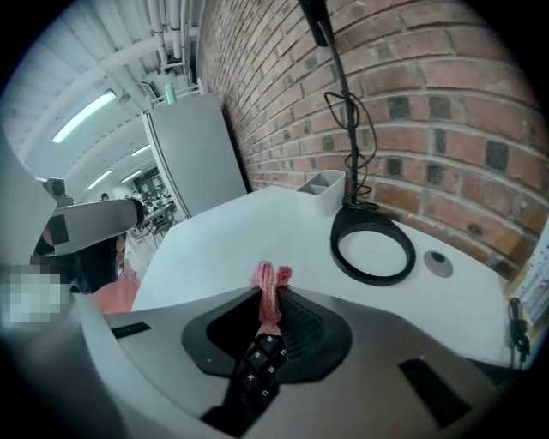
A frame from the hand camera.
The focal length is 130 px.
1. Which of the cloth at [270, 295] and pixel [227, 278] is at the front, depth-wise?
The cloth at [270, 295].
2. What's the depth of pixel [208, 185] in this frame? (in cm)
~87.9 cm.
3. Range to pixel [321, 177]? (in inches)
~14.7 in.
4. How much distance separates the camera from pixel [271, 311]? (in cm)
~9.4 cm.
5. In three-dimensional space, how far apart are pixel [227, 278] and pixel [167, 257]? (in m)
~0.259 m.
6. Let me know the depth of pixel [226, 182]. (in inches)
~36.9 in.
